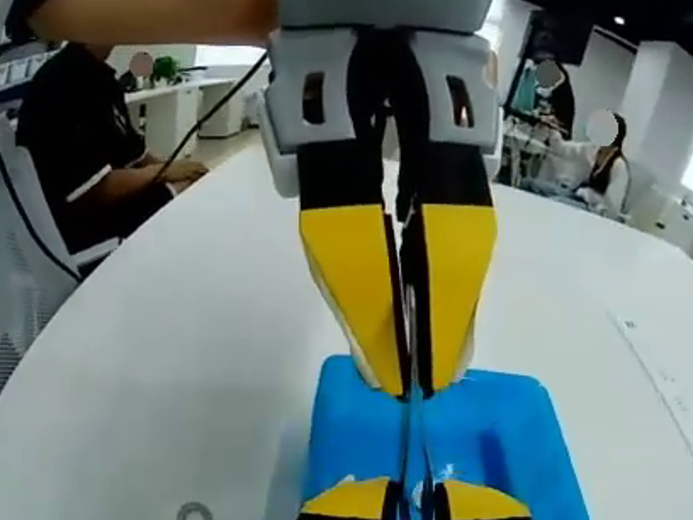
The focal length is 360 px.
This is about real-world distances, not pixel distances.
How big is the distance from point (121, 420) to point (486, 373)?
0.732ft

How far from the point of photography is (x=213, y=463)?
0.543 ft

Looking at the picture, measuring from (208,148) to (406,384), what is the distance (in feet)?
12.858

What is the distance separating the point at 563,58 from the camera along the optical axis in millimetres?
1349

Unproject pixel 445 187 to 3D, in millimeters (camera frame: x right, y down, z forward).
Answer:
(26, -20, 93)

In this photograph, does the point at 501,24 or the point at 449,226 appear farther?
the point at 501,24

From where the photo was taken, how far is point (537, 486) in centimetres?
13.5

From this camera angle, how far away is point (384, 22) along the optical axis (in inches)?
4.50

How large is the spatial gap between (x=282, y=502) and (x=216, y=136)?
173.54 inches

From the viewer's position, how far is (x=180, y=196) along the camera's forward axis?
18.76 inches

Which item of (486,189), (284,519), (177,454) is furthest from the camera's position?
(177,454)

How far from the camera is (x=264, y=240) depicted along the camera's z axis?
15.10 inches

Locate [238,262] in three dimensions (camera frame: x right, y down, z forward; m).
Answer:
(-0.105, 0.000, 0.341)

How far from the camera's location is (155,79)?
2955mm

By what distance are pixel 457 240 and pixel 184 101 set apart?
3607 millimetres

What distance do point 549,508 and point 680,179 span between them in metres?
4.758

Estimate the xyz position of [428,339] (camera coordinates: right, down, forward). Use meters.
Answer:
(0.019, 0.019, 0.082)

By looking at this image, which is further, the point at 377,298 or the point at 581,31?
the point at 581,31

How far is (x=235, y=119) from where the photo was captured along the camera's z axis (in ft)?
12.991

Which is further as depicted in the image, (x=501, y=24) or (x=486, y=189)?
(x=501, y=24)

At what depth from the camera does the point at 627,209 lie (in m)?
1.684

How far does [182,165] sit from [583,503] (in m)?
1.051

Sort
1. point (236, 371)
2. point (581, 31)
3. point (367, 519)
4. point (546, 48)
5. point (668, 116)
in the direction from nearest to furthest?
1. point (367, 519)
2. point (236, 371)
3. point (581, 31)
4. point (546, 48)
5. point (668, 116)
